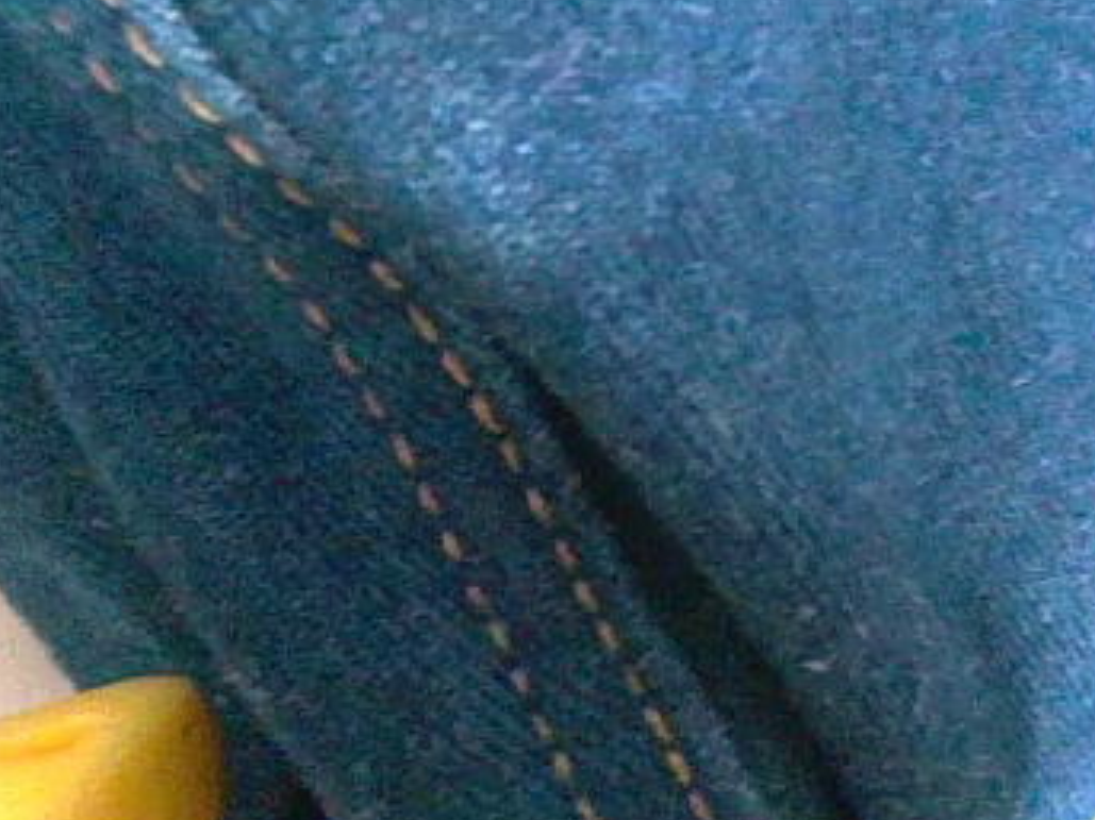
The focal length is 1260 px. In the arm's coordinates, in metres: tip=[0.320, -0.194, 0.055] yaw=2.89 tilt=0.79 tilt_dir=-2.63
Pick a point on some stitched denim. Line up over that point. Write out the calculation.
Stitched denim: at (608, 154)
Where the gripper would land: (672, 749)
Offset right in the image ~ -0.011 m
Offset up in the image ~ 0.043 m
Image right, in the arm's axes = (cos(yaw), sin(yaw)) = (cos(2.89), sin(2.89)) = (-0.969, 0.249)
Image up, in the arm's axes = (-sin(yaw), cos(yaw)) = (-0.249, -0.969)
Move = offset right * image right + offset up * image up = -0.011 * (-0.969, 0.249) + 0.043 * (-0.249, -0.969) = (0.000, -0.044) m
Goal = tip + move = (0.320, -0.194) + (0.000, -0.044) = (0.320, -0.238) m
Length of the move = sqrt(0.000**2 + (-0.044)**2) = 0.044 m
Lined up already (within 0.02 m)? 0.044 >= 0.02, so no
